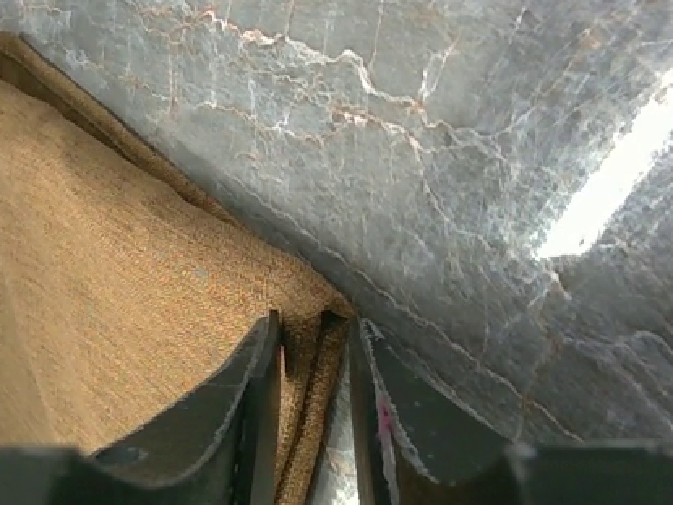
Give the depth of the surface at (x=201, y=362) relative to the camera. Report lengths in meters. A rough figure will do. 0.19 m
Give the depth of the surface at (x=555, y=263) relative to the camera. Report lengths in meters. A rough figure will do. 0.12 m
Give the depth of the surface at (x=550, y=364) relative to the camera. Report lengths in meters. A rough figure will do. 0.12 m
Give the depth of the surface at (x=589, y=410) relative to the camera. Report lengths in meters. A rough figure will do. 0.12 m
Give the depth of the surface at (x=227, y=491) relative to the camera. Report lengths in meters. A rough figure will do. 0.08 m
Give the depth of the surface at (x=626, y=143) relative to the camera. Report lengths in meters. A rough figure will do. 0.10 m
